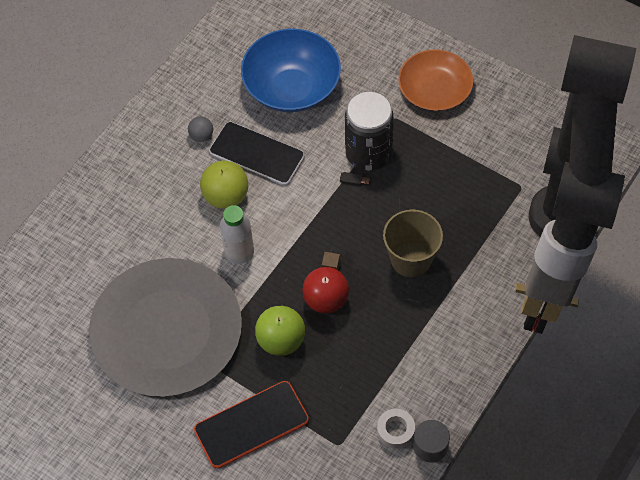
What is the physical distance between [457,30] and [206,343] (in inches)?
53.40

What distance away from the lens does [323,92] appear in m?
2.24

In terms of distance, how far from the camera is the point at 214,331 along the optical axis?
6.701ft

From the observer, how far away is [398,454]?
194.5 cm

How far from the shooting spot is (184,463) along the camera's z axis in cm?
194.7

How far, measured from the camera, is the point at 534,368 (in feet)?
8.83

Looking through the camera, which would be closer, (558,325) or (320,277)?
(320,277)

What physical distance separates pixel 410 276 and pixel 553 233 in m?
0.40

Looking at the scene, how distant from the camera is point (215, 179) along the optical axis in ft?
6.90

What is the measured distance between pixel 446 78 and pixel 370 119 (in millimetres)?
245

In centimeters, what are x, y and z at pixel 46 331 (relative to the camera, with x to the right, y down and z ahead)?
(-42.6, 14.3, 205.8)

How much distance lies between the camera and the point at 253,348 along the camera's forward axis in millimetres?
2034

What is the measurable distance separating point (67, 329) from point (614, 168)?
0.92 m

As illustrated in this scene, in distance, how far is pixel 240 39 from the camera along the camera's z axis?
2325mm

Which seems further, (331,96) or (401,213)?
(331,96)

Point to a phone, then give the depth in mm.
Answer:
(251, 424), 1965 mm

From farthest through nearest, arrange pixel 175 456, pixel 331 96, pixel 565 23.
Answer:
1. pixel 565 23
2. pixel 331 96
3. pixel 175 456

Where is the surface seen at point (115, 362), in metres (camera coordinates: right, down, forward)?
(-0.312, 0.187, 2.015)

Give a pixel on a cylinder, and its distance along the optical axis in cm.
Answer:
[431, 441], 191.2 cm
